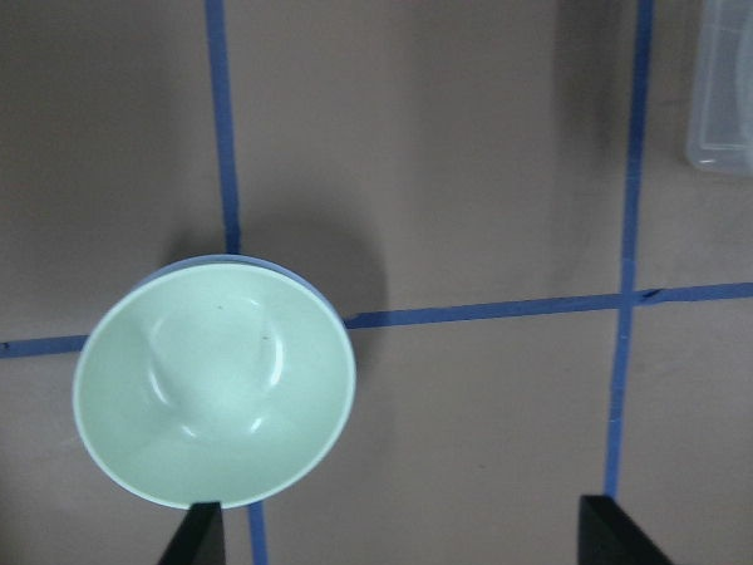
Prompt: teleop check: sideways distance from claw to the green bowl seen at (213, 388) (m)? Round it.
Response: left 0.10

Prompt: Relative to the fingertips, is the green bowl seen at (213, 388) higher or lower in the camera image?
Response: higher

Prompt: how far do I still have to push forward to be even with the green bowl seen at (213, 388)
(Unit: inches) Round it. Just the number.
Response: 9

